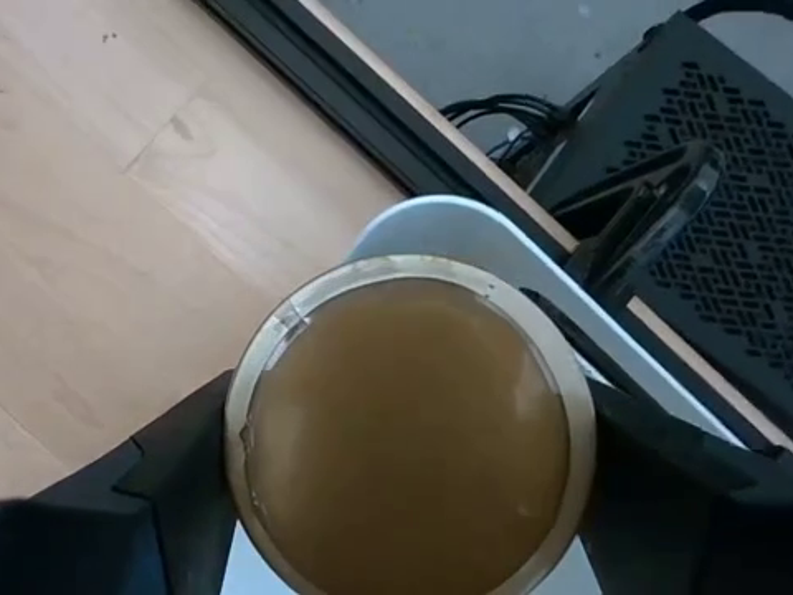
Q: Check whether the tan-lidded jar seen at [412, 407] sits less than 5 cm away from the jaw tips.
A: Yes
